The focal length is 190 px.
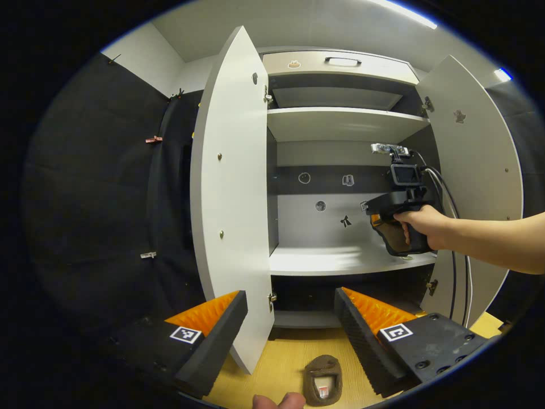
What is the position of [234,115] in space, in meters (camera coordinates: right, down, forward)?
(-0.059, -0.148, 0.235)

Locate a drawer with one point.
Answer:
[340, 63]

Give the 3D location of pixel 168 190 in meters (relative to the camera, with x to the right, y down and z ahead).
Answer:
(-0.596, -0.091, 0.920)

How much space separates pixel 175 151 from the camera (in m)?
0.922

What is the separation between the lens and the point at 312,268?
16.47 inches

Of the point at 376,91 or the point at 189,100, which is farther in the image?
the point at 189,100

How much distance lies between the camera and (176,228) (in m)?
0.909

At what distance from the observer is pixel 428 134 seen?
0.357 m

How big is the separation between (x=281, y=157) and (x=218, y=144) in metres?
0.530

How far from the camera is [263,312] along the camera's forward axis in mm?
338

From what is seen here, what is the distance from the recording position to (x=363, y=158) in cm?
64.5

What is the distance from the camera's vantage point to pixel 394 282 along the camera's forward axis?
1.739 ft

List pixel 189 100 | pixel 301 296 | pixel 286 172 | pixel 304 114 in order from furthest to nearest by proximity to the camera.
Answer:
pixel 189 100 > pixel 286 172 > pixel 301 296 > pixel 304 114

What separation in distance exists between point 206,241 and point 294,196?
549 millimetres

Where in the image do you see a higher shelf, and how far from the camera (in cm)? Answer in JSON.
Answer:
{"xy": [340, 122], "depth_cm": 47.5}

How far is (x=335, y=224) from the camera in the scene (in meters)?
0.671

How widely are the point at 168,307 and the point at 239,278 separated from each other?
1013 millimetres

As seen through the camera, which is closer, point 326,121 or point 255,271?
point 255,271

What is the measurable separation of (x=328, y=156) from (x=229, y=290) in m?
0.639
